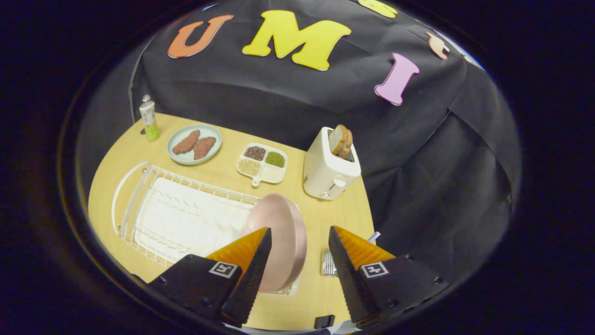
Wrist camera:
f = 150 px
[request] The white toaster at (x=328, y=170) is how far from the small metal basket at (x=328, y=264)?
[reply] 29.6 centimetres
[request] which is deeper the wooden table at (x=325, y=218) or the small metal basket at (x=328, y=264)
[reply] the wooden table
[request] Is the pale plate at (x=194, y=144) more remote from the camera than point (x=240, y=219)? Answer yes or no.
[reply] yes
